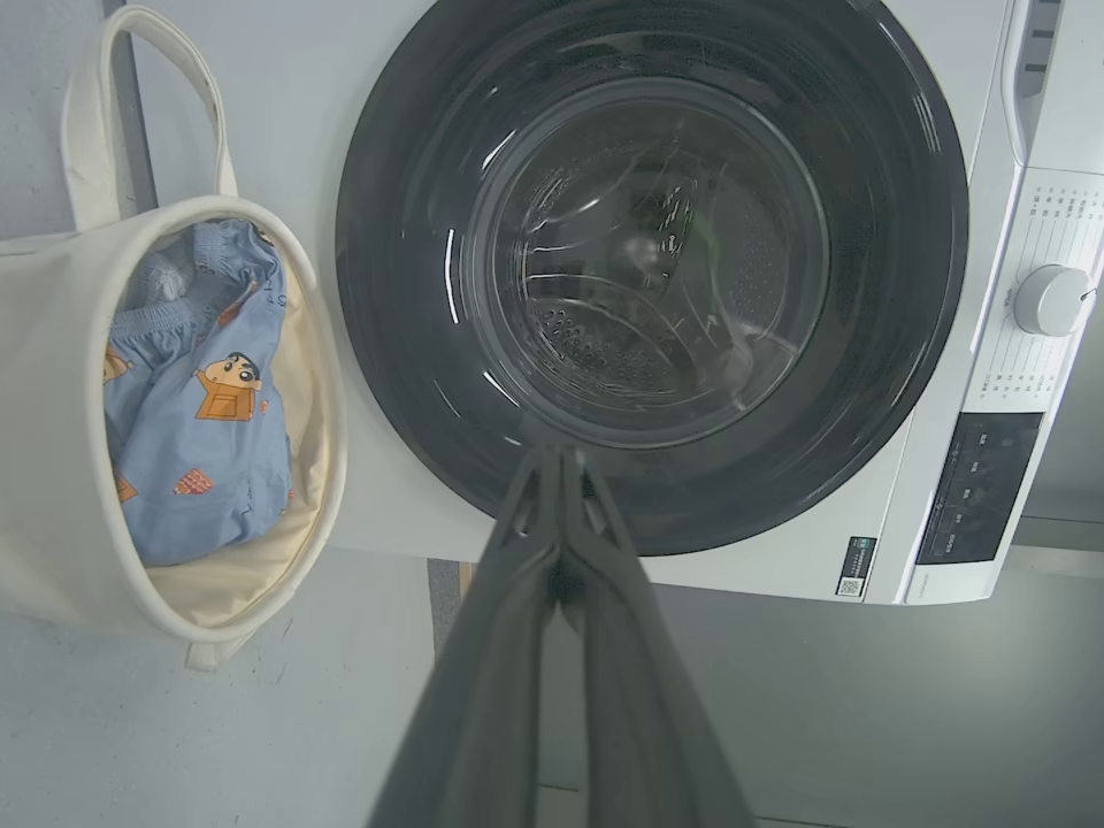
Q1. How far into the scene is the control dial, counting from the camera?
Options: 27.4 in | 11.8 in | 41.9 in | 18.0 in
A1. 18.0 in

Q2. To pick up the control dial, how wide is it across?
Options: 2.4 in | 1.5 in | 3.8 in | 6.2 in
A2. 2.4 in

